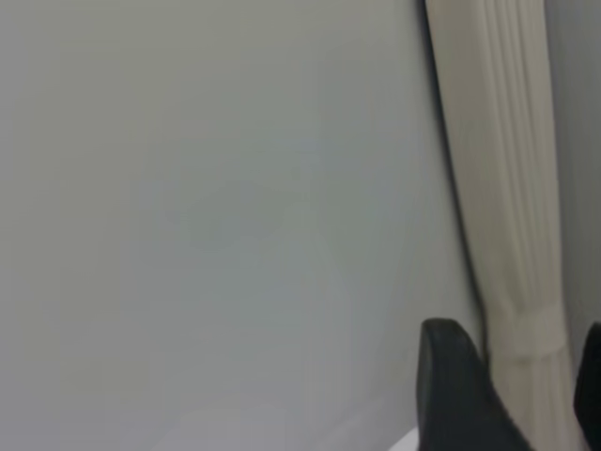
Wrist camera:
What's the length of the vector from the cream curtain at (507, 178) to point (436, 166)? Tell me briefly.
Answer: As the crow flies, the cream curtain at (507, 178) to point (436, 166) is 3.4 inches.
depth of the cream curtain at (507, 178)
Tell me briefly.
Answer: Along the camera's viewing axis, the cream curtain at (507, 178) is 28.1 inches out.
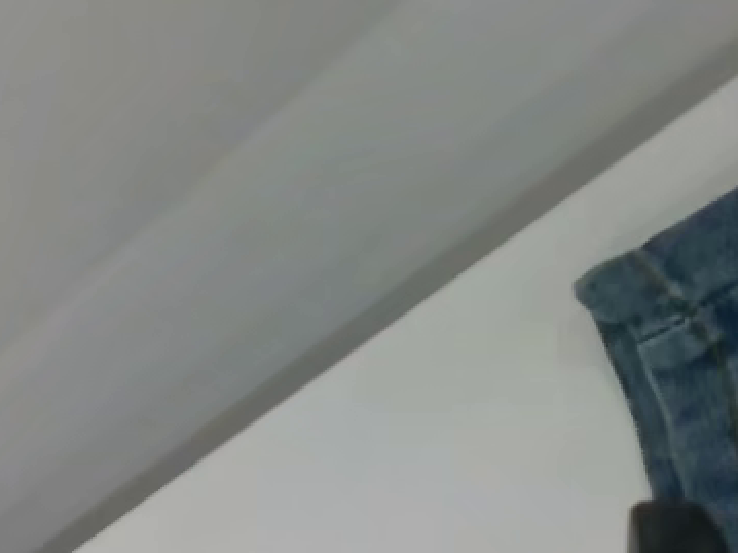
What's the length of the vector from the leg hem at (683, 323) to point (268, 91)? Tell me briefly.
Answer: As the crow flies, the leg hem at (683, 323) to point (268, 91) is 4.7 inches.
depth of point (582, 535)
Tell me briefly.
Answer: Along the camera's viewing axis, point (582, 535) is 10.6 inches out.
